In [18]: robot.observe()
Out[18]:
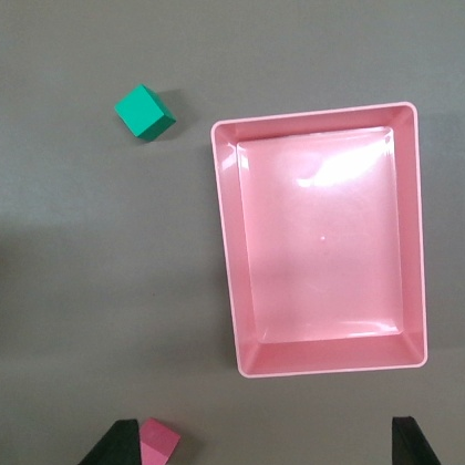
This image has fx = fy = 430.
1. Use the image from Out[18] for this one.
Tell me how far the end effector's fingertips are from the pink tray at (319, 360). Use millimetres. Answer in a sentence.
The straight-line distance between the gripper tips and the pink tray at (319, 360) is 418 millimetres.
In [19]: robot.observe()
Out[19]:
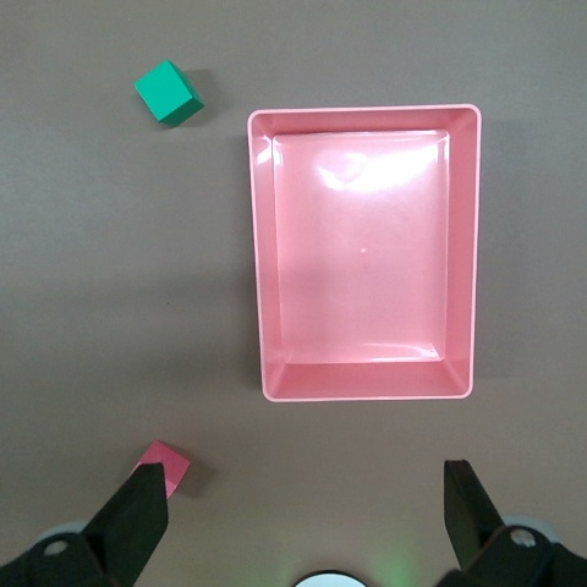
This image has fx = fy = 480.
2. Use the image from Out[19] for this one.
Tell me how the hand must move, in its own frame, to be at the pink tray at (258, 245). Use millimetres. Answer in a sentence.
Seen from the gripper's frame, the fingertips reach the pink tray at (258, 245) by moving 72 millimetres left, 73 millimetres up and 375 millimetres forward.
